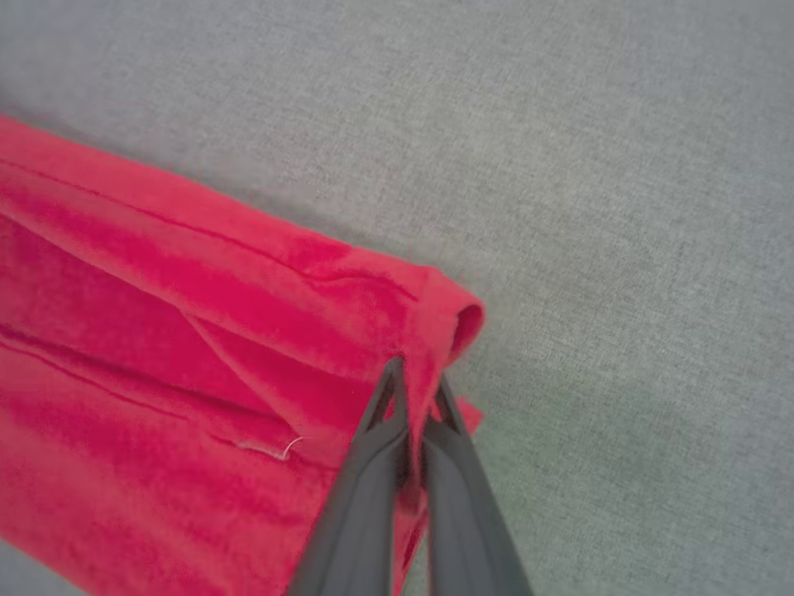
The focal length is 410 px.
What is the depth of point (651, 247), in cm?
17.7
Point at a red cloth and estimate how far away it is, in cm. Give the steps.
Pixel: (210, 332)
Edge pixels: (19, 548), (179, 178)
Apparent size = √((179 - 19)² + (548 - 178)²) = 403 px
True size ≈ 16.1 cm
Depth = focal length × true size / apparent size = 410 × 16.1 / 403 = 16.4 cm
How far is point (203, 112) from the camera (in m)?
0.201
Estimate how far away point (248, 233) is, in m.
0.162
